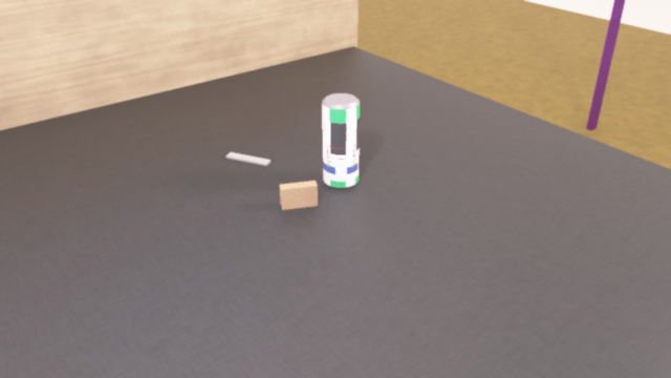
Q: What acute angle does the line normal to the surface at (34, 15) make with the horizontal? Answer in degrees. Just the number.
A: 0
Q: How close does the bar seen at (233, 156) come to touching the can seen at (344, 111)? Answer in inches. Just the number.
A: 4.1
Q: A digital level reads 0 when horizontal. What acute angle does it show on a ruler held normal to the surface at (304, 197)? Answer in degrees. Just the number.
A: 0
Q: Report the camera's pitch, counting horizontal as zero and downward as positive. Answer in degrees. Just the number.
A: 30
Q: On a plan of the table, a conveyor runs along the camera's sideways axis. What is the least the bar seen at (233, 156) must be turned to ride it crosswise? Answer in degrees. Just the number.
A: 67
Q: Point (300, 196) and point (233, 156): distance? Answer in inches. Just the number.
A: 7.6
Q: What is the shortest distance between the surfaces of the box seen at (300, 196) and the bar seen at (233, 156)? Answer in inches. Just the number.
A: 4.9
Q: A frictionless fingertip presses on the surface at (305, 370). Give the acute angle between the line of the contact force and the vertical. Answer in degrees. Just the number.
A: 0
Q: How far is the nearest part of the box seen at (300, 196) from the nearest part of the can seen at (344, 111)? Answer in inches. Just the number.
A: 1.6
